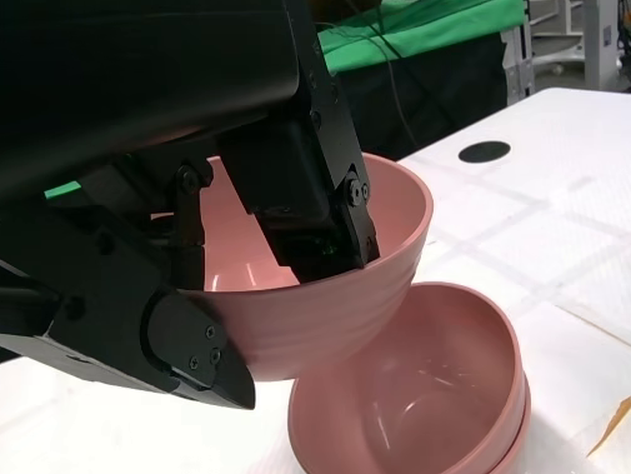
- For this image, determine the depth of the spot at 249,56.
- 8.3 cm
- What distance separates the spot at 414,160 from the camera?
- 64.3 cm
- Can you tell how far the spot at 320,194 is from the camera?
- 11.8 cm
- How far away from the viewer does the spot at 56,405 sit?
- 41.4 cm
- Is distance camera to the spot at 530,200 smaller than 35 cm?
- no
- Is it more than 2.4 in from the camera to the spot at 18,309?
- yes
